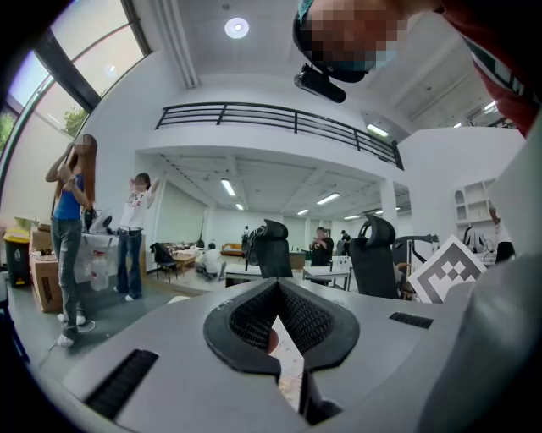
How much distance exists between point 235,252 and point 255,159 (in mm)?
4349

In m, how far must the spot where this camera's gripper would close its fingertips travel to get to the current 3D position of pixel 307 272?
2.060

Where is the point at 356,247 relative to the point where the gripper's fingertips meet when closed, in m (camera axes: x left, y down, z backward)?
(-0.334, 0.079, -0.362)

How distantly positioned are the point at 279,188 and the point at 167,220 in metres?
3.487

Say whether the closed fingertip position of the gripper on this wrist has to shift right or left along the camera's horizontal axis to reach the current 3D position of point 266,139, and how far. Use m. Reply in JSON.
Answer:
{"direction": "left", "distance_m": 0.145}

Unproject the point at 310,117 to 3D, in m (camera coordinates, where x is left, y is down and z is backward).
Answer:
(-0.765, -2.134, -2.303)

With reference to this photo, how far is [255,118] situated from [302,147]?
1.149 metres

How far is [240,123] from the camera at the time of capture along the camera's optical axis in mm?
2082

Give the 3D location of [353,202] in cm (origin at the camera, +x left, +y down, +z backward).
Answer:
(-314.4, -53.1, -463.3)

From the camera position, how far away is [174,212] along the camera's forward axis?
330.2 centimetres

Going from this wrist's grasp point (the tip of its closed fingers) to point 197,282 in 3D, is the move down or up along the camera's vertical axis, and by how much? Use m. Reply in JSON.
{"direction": "down", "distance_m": 1.423}

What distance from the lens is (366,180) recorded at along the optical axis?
9.435ft

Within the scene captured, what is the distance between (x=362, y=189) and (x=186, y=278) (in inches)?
207.61

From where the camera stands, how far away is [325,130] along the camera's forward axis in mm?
2289

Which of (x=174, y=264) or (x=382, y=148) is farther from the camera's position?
(x=382, y=148)

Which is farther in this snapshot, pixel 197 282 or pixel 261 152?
pixel 197 282

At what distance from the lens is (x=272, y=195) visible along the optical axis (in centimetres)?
464.0

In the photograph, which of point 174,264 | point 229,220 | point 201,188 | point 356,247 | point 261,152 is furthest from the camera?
point 229,220

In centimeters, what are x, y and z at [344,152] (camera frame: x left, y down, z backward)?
(-127.7, -116.7, -204.8)

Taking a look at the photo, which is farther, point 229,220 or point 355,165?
point 229,220

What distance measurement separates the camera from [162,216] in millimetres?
2744

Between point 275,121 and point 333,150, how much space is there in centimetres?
125.2

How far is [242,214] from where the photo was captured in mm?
6000

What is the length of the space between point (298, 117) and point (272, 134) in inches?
38.76

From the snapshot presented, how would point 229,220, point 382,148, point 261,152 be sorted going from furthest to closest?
1. point 229,220
2. point 382,148
3. point 261,152

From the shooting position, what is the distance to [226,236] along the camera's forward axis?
5.790 meters

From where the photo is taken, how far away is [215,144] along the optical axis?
5.801 feet
